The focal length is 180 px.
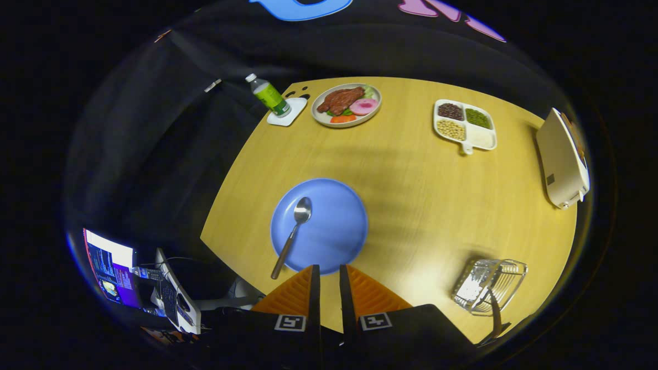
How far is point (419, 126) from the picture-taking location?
366mm

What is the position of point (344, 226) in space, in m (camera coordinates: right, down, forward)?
(0.028, 0.086, 0.322)

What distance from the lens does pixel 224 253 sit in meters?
0.41

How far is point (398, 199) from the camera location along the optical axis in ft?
1.03

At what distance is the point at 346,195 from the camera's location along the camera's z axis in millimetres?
343

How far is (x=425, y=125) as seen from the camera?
360 mm

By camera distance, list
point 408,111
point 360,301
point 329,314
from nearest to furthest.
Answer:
point 360,301 < point 329,314 < point 408,111

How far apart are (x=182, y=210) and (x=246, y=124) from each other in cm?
63.1

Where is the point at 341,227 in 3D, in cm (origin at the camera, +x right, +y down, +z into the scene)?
(2.3, 8.8, 32.3)

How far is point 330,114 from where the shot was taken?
47.4 centimetres

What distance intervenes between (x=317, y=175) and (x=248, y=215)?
0.22m

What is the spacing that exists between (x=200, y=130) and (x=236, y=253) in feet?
2.34

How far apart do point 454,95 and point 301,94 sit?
0.54 meters

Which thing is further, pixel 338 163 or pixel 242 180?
pixel 242 180

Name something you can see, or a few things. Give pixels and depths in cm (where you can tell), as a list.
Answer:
- white tray [465, 128]: 30.4 cm
- cream box-shaped machine [562, 161]
- wire cutlery holder [488, 285]
- spoon [293, 233]: 34.0 cm
- dark handle [495, 313]
- lit screen [109, 266]

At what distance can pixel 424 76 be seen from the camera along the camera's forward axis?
1.423 feet

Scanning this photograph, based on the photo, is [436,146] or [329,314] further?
[436,146]

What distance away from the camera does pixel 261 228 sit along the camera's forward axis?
1.307 feet
